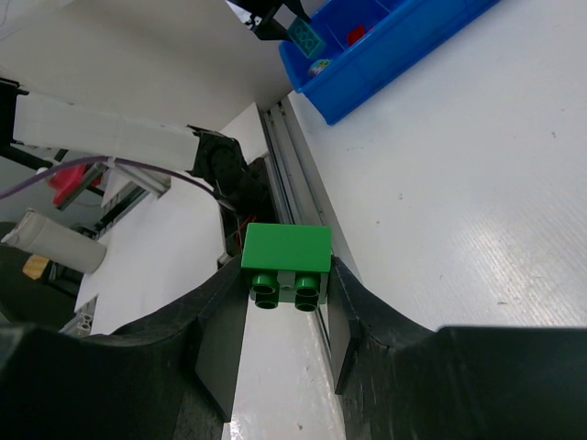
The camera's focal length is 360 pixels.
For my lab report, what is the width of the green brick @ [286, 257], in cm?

about 3.0 centimeters

